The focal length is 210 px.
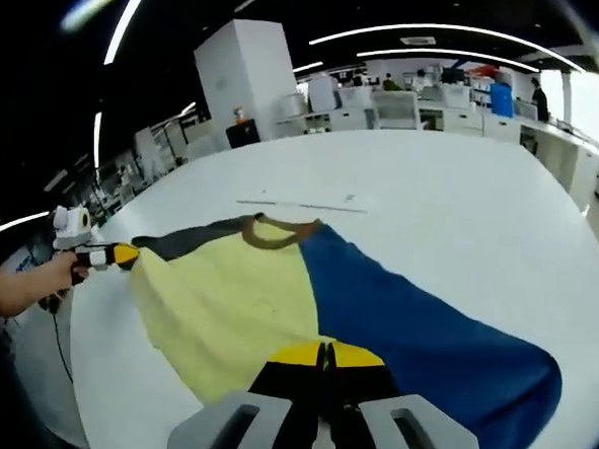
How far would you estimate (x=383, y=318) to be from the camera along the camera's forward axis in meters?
0.158

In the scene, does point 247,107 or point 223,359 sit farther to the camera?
point 247,107

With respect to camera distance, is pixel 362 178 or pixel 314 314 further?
pixel 362 178

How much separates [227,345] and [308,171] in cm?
41.7

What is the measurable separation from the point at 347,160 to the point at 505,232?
0.389 meters

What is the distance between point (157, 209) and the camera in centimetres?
67.0

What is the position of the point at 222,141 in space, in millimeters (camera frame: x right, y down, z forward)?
(-1184, -1268, 2958)

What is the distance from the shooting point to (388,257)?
0.218m

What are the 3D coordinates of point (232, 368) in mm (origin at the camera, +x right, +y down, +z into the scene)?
(-56, 111, 136)

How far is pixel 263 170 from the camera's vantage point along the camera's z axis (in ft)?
1.987

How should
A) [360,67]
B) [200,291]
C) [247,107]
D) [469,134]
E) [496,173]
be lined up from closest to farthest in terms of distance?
[200,291] < [496,173] < [469,134] < [247,107] < [360,67]

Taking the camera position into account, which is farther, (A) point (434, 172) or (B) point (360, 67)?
(B) point (360, 67)

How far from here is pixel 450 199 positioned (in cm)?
27.6

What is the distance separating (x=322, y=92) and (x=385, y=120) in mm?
736

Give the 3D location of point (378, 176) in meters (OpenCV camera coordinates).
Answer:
(0.151, -0.095, 0.392)

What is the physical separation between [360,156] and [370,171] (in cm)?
11.4

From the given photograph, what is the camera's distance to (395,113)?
1.674 m

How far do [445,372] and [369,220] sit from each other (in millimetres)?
215

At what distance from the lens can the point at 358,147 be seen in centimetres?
58.5

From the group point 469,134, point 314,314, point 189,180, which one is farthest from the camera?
point 469,134

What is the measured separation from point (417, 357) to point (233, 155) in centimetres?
107.1

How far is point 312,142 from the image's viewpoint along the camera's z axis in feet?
2.526

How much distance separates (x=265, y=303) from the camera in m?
0.207
